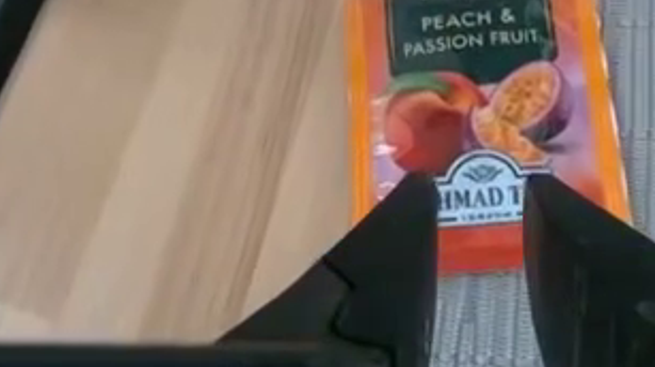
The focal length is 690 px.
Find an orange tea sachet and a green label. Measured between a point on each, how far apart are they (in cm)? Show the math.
Orange tea sachet: at (478, 84), depth ≈ 17.6 cm
Green label: at (470, 26), depth ≈ 18.3 cm
Offset across the image ≈ 1.6 cm
Depth offset = 18.3 - 17.6 = 0.7 cm
Straight-line distance = √(offset across the image² + depth offset²) = √(1.6² + 0.7²) = 1.7 cm
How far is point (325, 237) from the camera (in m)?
0.171
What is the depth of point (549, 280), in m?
0.096
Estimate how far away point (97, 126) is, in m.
0.194
